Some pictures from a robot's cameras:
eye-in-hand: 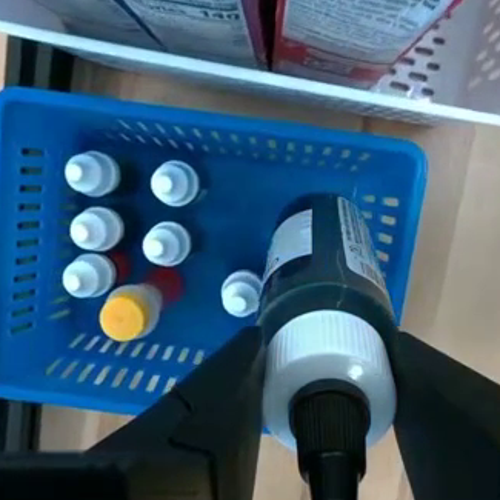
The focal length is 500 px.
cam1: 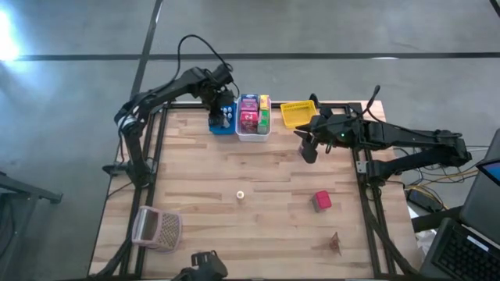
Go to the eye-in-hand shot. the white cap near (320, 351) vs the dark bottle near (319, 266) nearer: the white cap
